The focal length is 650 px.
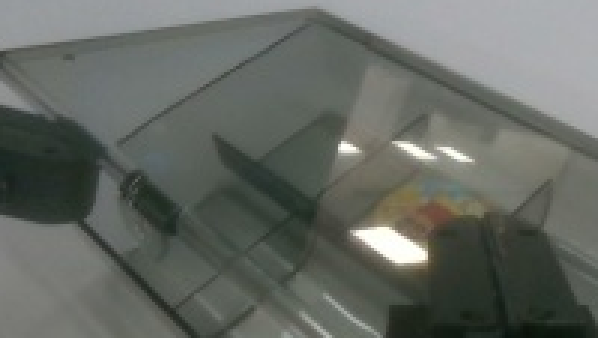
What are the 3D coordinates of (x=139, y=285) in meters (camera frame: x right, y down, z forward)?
(-0.058, 0.044, 0.252)

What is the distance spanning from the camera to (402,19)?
349 mm

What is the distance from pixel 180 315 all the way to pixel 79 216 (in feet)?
0.219

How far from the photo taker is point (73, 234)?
281 millimetres

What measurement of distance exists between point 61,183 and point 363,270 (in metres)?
0.100

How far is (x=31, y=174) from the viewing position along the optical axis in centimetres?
17.7

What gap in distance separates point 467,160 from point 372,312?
7.0 cm

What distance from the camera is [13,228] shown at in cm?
29.1

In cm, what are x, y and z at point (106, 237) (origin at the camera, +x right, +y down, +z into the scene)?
(-7.4, 2.8, 27.3)

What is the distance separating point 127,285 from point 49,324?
2.9 cm

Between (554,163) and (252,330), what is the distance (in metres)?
0.118

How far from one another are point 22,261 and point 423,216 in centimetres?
15.9

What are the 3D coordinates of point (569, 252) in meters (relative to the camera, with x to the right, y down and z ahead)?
(0.094, 0.029, 0.212)

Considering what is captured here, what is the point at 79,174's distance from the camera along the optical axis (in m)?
0.179

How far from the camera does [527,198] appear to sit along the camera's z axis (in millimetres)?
224

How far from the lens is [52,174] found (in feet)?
0.583

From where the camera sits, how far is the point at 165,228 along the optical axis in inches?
7.15

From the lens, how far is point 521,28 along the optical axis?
1.058ft
